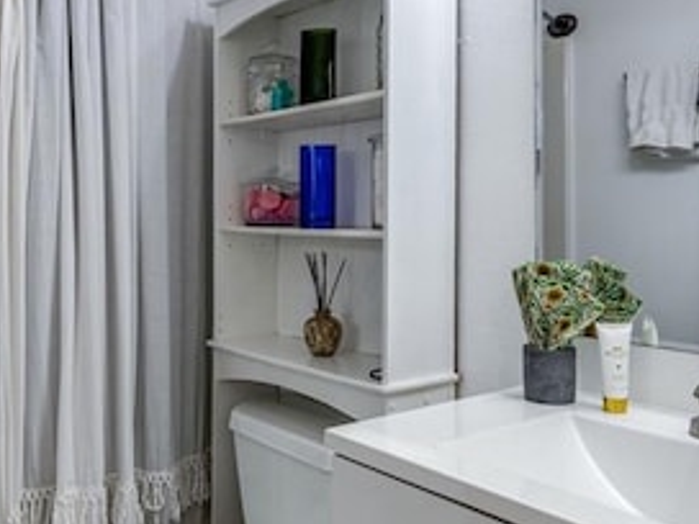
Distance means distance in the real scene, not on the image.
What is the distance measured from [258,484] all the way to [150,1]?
118cm

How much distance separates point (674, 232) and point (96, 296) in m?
1.18

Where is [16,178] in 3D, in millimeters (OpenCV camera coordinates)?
(-707, -179, 1489)

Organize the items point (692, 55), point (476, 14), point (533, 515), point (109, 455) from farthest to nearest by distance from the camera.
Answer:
1. point (109, 455)
2. point (476, 14)
3. point (692, 55)
4. point (533, 515)

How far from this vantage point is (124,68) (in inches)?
65.1

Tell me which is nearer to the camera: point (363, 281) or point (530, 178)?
point (530, 178)

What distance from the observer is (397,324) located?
140cm

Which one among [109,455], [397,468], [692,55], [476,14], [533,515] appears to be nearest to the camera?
[533,515]

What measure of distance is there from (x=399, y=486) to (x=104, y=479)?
93 centimetres

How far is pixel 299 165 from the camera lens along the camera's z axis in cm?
176

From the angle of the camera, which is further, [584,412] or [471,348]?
[471,348]

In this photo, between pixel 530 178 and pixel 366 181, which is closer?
pixel 530 178

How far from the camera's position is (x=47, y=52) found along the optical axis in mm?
1541

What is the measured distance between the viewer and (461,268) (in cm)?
150

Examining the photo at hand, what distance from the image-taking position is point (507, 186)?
1.41 metres

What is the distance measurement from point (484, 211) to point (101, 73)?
36.4 inches

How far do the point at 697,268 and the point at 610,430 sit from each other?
30 centimetres

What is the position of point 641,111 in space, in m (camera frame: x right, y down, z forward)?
(0.50, -0.26, 1.26)

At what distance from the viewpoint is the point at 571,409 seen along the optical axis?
1.23 meters

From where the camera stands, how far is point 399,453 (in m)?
1.00

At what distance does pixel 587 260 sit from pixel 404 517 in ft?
1.95

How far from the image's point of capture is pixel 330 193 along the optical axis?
1675 millimetres

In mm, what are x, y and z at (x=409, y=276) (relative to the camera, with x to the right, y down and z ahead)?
(113, 24, 1418)
